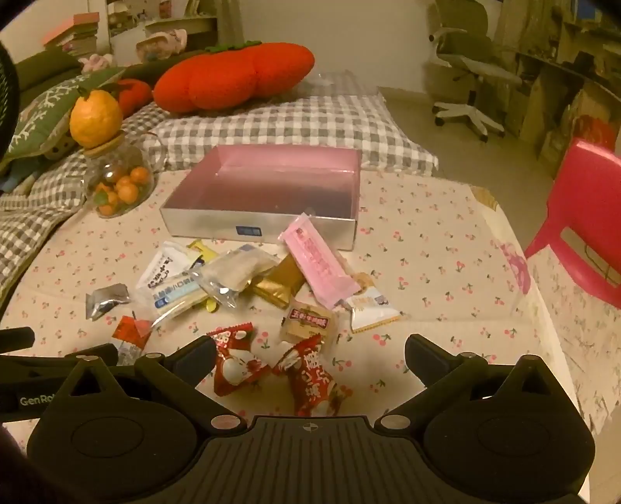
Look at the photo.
Input: the depth at the point at (542, 128)? [centimeters] No need to be exact. Leave out the unit.
Output: 146
Input: Checking: how far is the point at (358, 107) from my camera right now? [centimeters] No need to be exact. Leave out the unit.
Output: 53
Input: Tell me the distance from the viewpoint to the point at (500, 78). [centimeters] No need to be exact. Leave out the unit.
Output: 119
Input: Distance of the point at (542, 128) relative to the point at (177, 73)? [centimeters] No need to be exact. Leave out the unit.
Output: 233
